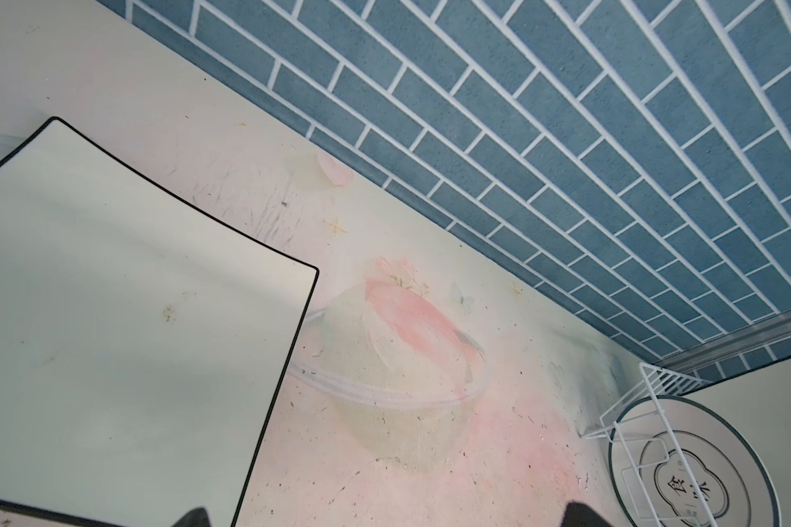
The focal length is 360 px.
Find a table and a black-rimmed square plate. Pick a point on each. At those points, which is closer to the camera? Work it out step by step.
Table: pixel (230, 159), depth ≈ 37.1 cm
Black-rimmed square plate: pixel (82, 325), depth ≈ 23.3 cm
Depths: 23.3 < 37.1
Answer: black-rimmed square plate
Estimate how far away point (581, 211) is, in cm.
54.3
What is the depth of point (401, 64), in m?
0.414
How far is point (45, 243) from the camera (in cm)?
24.4
